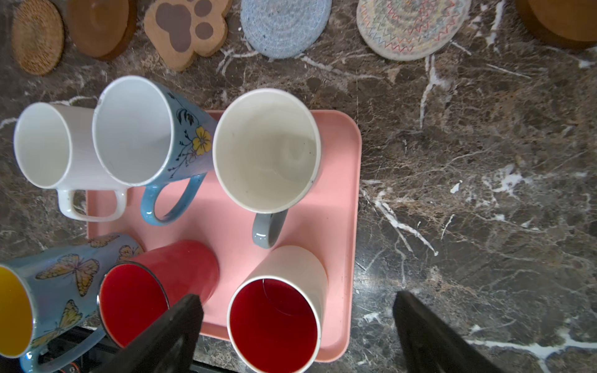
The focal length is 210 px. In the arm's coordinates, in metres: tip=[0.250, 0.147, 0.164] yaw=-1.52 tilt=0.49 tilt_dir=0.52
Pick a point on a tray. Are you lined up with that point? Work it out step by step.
Tray: at (320, 227)
Going straight down, the gripper lands at: (326, 226)
Offset right in the image ≈ -0.007 m
Offset up in the image ≈ -0.002 m
Image right, in the arm's axes = (cos(yaw), sin(yaw)) = (cos(-1.52), sin(-1.52)) = (0.051, -0.999)
Image up, in the arm's axes = (-sin(yaw), cos(yaw)) = (0.999, 0.051)
Move = offset right · image right + offset up · image up = -0.007 · (0.051, -0.999) + (-0.002) · (0.999, 0.051) = (-0.002, 0.007) m
Goal = tip + move = (0.250, 0.147) + (-0.002, 0.007) = (0.248, 0.154) m
Length of the move = √((-0.002)² + 0.007²) = 0.007 m
Lined up (within 0.02 m)? 0.007 < 0.02, so yes
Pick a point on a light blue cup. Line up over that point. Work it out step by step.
Light blue cup: at (152, 131)
Going straight down, the gripper lands at: (326, 226)
Offset right in the image ≈ -0.173 m
Offset up in the image ≈ 0.097 m
Image right, in the arm's axes = (cos(yaw), sin(yaw)) = (cos(-1.52), sin(-1.52)) = (0.051, -0.999)
Image up, in the arm's axes = (-sin(yaw), cos(yaw)) = (0.999, 0.051)
Move = offset right · image right + offset up · image up = -0.173 · (0.051, -0.999) + 0.097 · (0.999, 0.051) = (0.088, 0.178) m
Goal = tip + move = (0.250, 0.147) + (0.088, 0.178) = (0.338, 0.325) m
Length of the move = √(0.088² + 0.178²) = 0.199 m
Lined up to begin with (within 0.02 m)? 0.199 ≥ 0.02, so no
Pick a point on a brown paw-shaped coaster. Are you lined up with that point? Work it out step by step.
Brown paw-shaped coaster: at (185, 26)
Going straight down, the gripper lands at: (326, 226)
Offset right in the image ≈ -0.177 m
Offset up in the image ≈ 0.230 m
Image right, in the arm's axes = (cos(yaw), sin(yaw)) = (cos(-1.52), sin(-1.52)) = (0.051, -0.999)
Image up, in the arm's axes = (-sin(yaw), cos(yaw)) = (0.999, 0.051)
Move = offset right · image right + offset up · image up = -0.177 · (0.051, -0.999) + 0.230 · (0.999, 0.051) = (0.221, 0.189) m
Goal = tip + move = (0.250, 0.147) + (0.221, 0.189) = (0.471, 0.336) m
Length of the move = √(0.221² + 0.189²) = 0.291 m
Lined up (within 0.02 m)? 0.291 ≥ 0.02, so no
